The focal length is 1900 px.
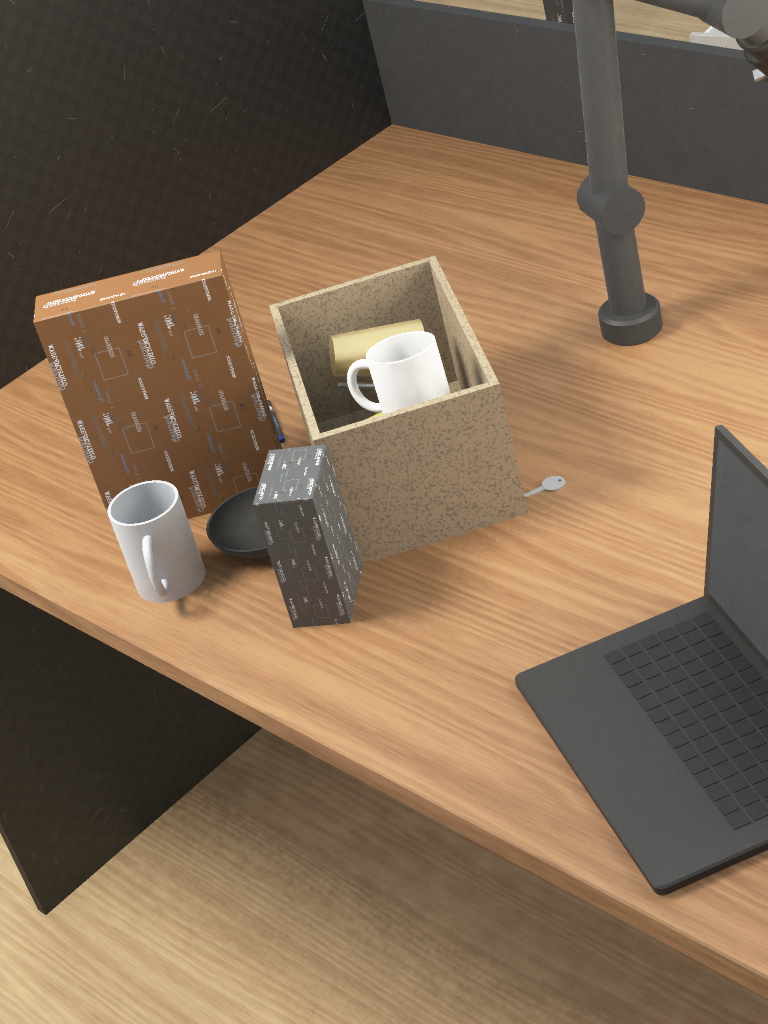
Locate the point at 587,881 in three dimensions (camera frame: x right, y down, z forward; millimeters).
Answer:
(173, 315, 1618)

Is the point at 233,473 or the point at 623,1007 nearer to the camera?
the point at 233,473

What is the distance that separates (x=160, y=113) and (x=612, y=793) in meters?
1.30

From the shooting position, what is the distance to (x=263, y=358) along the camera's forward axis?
242.7 centimetres

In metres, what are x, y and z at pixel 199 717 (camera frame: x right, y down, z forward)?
(-0.288, 0.321, 2.968)

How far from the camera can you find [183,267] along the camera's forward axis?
2035 mm

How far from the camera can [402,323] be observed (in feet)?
7.00

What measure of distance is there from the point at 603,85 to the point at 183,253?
0.80 metres

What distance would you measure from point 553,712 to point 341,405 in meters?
0.62

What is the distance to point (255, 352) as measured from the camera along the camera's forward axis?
8.018 feet

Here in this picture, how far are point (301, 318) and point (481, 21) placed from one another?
0.67 meters

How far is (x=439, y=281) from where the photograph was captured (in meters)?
2.14

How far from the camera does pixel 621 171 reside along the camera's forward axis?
2.15 metres

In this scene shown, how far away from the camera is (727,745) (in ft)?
5.54

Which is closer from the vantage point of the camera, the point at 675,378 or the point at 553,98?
the point at 675,378

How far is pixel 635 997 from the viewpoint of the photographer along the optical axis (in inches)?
98.23
